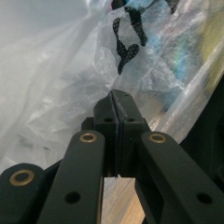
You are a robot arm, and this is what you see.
1. Is the spot at (110, 123) less than 50 millimeters out from the lens? Return a boolean.
false
2. In three-dimensional space, how far apart are the spot at (92, 186) and the spot at (18, 168)? Use a full sentence.
Measured point to point, the spot at (92, 186) and the spot at (18, 168) are 26 millimeters apart.
3. camera to the spot at (124, 161) distance pls
Use a full sentence.
The range from the camera to the spot at (124, 161) is 87 millimeters.
4. the depth at the spot at (18, 168)? Use a full sentence.
The distance from the camera to the spot at (18, 168) is 63 millimeters.
5. What is the direct line distance between the spot at (159, 158) and the spot at (21, 170)? Reply in plain English.
Straight-line distance, the spot at (159, 158) to the spot at (21, 170): 44 millimeters.
